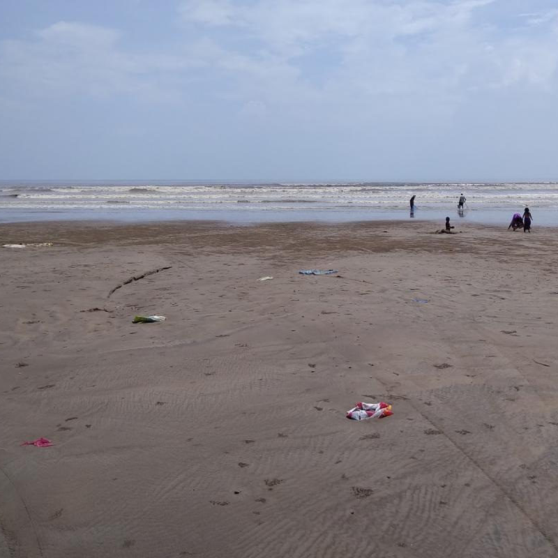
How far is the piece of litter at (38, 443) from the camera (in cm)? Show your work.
Opposite edges: (22, 444), (52, 441)
Physical size ≈ 26.5 cm
Size in pixels = √((52 - 22)² + (444 - 441)²) = 30 px
Focal length ≈ 560 px
Distance = focal length · physical size / size in pixels = 560 · 26.5 / 30 = 494.7 cm
